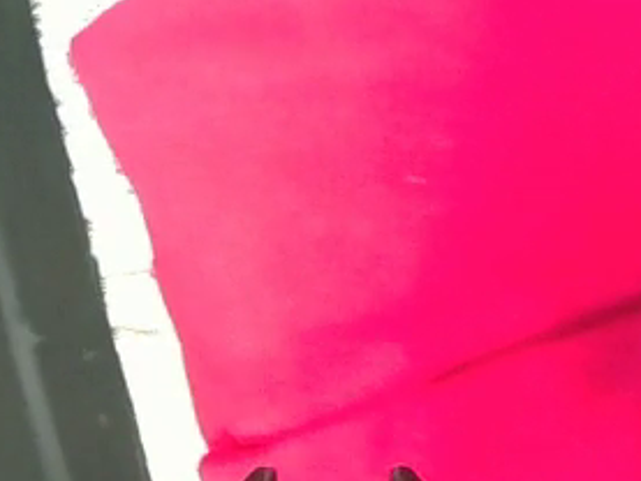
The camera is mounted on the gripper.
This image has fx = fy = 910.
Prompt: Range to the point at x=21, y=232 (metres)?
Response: 0.314 metres

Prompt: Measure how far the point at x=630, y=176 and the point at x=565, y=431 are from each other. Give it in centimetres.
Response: 5.6 centimetres

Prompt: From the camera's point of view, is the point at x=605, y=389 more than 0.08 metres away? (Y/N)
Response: Y

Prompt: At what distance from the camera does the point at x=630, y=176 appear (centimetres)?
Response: 17.7 centimetres

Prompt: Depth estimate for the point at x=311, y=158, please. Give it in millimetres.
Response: 230 millimetres

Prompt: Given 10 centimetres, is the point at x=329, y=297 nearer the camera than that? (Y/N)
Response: N

